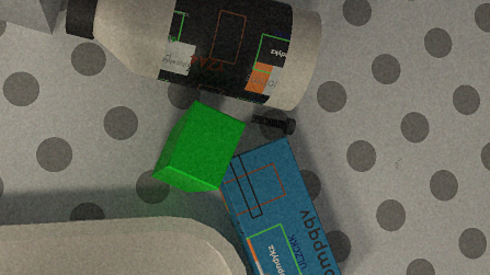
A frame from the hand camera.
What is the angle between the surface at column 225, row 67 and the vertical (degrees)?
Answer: 46 deg
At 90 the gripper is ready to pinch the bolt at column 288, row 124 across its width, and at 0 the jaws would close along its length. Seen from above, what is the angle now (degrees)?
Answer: 10 deg
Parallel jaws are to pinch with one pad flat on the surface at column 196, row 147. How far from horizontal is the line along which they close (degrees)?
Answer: 90 deg
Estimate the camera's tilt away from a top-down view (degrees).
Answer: 16 deg
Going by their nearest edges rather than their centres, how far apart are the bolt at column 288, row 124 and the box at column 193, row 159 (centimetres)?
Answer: 3 centimeters
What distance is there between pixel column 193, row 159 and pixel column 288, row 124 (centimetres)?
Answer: 11 centimeters
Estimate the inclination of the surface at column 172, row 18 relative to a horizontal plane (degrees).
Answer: 9 deg
